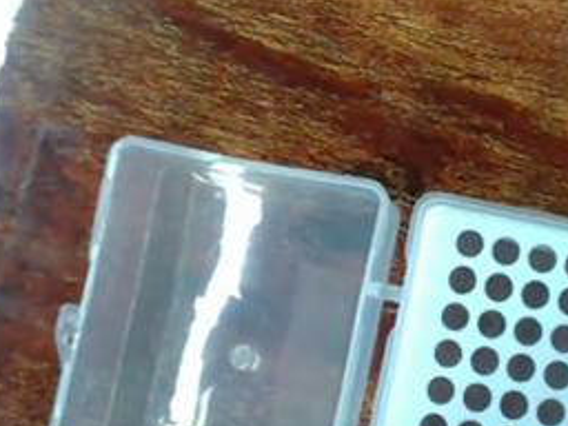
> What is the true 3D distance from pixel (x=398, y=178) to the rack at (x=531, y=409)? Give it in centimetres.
10.1 cm
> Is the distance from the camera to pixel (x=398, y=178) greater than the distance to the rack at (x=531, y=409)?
yes
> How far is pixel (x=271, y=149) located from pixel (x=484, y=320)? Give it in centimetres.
10.6 cm
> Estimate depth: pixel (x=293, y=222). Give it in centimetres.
34.2 cm
